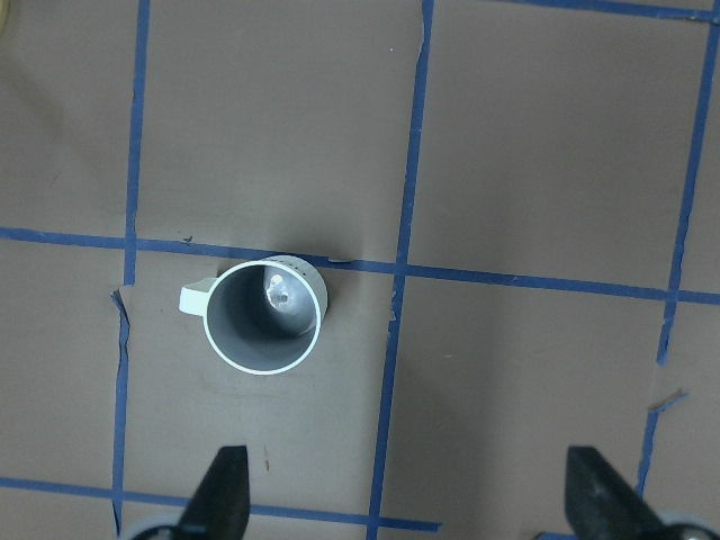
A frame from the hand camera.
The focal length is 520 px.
Input: What lateral offset separates the cup located at <263, 309> from the gripper's fingertips? Roughly is fine.
Output: left by 103 millimeters
Input: How deep is the cup located at <263, 309> relative to the fingertips, in the gripper's pointing direction? Roughly is fine.
Output: 305 millimeters
